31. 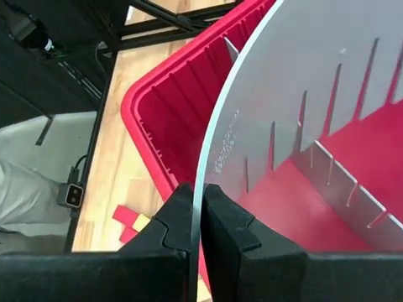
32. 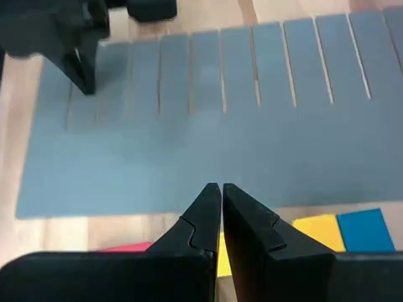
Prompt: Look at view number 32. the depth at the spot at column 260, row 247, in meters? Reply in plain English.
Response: 0.06 m from the camera.

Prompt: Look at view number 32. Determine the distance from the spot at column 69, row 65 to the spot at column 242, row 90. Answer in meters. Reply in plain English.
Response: approx 0.16 m

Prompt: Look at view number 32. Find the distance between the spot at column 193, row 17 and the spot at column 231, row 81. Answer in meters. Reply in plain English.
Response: My estimate is 0.09 m.

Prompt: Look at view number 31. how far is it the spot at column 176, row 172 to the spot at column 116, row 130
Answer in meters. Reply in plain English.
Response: Somewhere around 0.31 m.

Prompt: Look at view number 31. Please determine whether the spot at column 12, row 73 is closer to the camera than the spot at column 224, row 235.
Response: No.

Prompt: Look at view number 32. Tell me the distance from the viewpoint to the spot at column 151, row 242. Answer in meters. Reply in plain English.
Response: It's roughly 0.23 m from the lens.

